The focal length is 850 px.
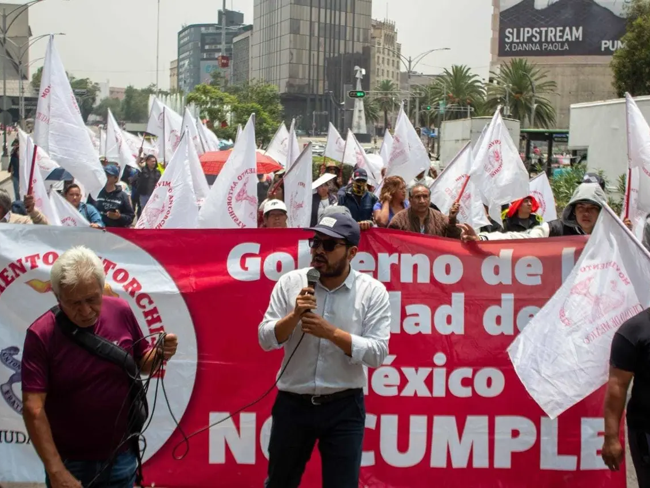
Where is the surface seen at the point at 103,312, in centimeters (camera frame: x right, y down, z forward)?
(-85, 26, 330)

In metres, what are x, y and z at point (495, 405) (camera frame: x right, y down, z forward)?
(0.97, 0.92, 4.86)

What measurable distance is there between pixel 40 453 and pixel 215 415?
1.80m

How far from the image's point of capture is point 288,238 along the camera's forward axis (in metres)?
5.04

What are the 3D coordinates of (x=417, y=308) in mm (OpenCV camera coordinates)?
(539, 376, 4969)

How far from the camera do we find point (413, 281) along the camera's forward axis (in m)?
5.01

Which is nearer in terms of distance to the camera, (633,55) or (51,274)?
(51,274)

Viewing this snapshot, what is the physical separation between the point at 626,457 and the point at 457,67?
74.0 meters

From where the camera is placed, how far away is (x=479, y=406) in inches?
191

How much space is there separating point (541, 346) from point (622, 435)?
0.93 metres

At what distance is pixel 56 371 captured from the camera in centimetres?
315

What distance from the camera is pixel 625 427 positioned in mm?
4738

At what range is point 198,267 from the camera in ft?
16.4

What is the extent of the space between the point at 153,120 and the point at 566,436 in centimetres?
1802

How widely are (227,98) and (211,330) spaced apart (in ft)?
195

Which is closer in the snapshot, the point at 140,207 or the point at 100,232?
the point at 100,232

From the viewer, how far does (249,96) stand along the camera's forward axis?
258ft

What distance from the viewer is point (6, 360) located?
4841 mm

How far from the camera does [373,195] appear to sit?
31.6 ft

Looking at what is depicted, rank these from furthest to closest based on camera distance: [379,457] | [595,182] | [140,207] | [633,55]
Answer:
[633,55] → [140,207] → [595,182] → [379,457]

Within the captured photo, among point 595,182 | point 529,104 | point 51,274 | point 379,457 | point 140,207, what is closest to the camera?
point 51,274

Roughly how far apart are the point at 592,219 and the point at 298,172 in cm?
411
